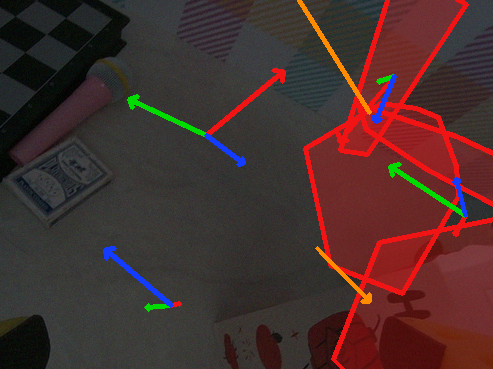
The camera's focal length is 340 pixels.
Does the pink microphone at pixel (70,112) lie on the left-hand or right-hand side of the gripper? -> Left.
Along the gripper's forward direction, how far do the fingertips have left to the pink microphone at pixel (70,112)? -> 32.0 centimetres.
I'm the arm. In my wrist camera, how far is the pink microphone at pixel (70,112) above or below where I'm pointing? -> Up by 0.3 centimetres.
